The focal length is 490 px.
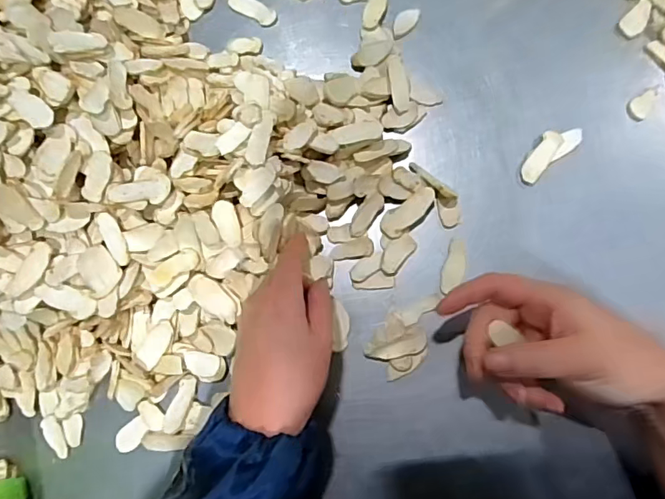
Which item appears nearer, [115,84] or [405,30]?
[115,84]

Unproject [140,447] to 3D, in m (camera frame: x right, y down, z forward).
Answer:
(-0.161, 0.166, 0.404)

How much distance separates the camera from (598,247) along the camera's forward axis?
1.298ft

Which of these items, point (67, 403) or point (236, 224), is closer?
point (236, 224)

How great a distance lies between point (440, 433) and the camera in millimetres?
388

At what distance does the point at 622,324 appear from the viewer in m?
0.310

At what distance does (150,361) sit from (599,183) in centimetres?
38.5

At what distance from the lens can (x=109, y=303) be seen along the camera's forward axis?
0.374 meters

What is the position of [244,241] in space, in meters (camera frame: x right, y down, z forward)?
(-0.068, -0.006, 0.372)

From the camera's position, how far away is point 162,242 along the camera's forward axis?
0.382 m

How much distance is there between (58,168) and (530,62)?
15.13 inches

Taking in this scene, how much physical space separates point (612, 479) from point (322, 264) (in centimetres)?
26.9

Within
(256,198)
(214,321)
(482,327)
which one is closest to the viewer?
(482,327)

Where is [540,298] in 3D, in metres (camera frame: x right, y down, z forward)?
(0.128, 0.030, 0.309)

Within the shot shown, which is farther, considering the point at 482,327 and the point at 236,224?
the point at 236,224

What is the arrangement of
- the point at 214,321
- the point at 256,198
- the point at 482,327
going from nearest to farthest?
the point at 482,327 < the point at 256,198 < the point at 214,321

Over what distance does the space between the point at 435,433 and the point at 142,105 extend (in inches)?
13.82

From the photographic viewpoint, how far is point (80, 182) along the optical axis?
38.5cm

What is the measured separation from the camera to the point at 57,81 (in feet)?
1.191

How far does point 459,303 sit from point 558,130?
0.185 metres

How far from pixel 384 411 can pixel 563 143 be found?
0.256 metres

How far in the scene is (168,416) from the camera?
40.0cm

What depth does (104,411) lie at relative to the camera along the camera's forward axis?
407 millimetres
